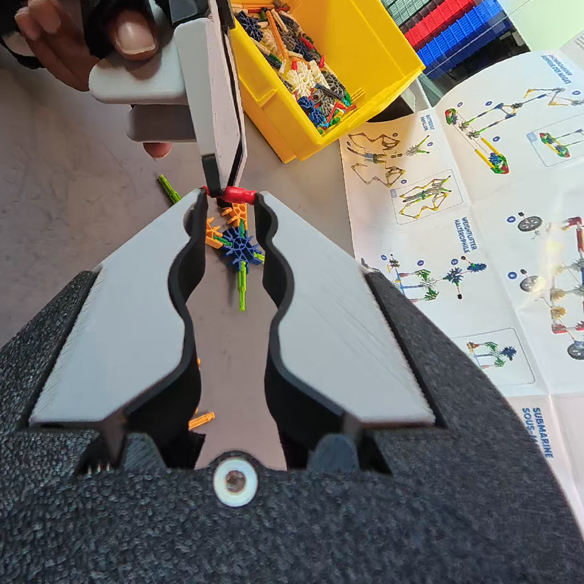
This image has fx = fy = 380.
Length of the straight line joining the spot at (232, 229) and the spot at (99, 19) (cm)? Round it.
Answer:
About 16 cm.
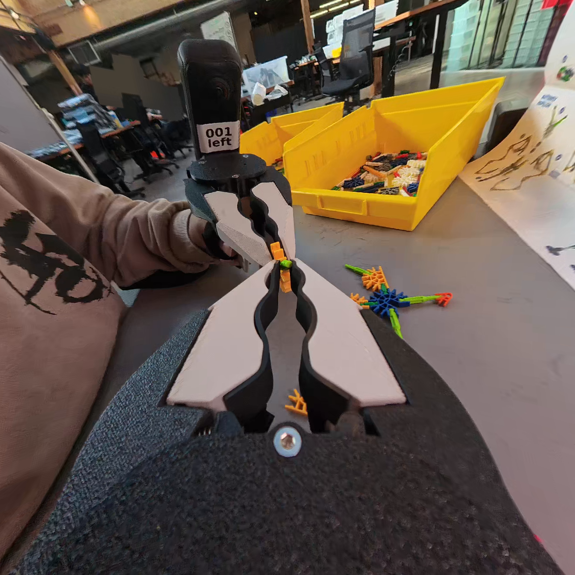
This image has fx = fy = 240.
Length of the straight line joining the spot at (415, 331) and the spot at (219, 36) (cm)? Round it.
Answer:
About 238 cm.
